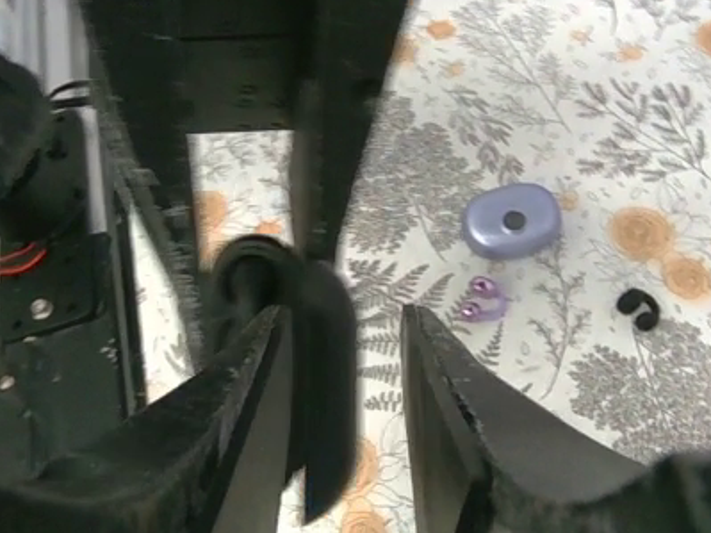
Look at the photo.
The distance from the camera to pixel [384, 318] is 50.0 cm.
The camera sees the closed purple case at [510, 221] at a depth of 48.8 cm.
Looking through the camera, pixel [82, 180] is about 58.9 cm away.
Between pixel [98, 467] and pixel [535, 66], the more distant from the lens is pixel [535, 66].
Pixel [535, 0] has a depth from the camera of 61.1 cm.
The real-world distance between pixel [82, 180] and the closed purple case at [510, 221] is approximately 32.6 cm.
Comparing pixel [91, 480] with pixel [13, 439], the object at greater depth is pixel [13, 439].
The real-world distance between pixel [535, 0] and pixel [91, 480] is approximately 61.4 cm.
